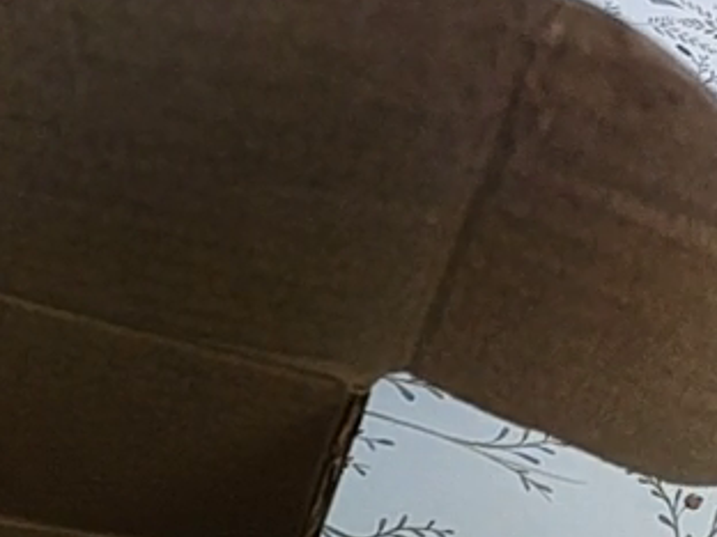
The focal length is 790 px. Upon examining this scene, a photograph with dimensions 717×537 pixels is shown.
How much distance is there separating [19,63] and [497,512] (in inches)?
7.14

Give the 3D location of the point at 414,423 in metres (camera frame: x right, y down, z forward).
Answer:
(0.016, 0.044, 0.223)

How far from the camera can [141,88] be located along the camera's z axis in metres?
0.069

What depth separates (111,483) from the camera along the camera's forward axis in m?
0.129

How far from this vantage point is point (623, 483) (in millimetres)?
221

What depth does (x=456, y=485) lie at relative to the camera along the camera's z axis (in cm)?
21.3

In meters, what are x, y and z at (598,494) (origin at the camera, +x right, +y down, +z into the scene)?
(0.071, 0.066, 0.217)

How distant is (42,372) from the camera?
0.345 feet

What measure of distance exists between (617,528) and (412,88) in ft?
0.607

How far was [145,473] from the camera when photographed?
12.4 centimetres

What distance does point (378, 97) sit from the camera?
0.068 meters

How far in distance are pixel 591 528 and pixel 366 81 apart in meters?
0.182

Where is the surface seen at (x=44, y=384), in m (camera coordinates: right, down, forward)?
(-0.045, 0.017, 0.107)

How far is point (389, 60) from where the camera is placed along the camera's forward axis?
2.56 inches

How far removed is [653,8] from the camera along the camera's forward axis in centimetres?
40.0
